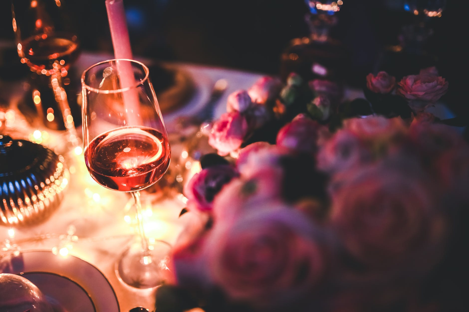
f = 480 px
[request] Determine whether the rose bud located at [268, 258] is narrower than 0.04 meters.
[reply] No
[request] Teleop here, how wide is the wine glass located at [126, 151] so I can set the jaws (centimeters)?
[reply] About 7.9 centimeters.
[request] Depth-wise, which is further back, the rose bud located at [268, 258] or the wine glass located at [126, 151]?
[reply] The wine glass is more distant.
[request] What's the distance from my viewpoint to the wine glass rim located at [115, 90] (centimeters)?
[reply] Its depth is about 43.3 centimeters.
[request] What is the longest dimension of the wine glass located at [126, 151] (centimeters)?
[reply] I'd say 21.6 centimeters.
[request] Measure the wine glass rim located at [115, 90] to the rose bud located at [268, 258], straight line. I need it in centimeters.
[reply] Around 24.7 centimeters.
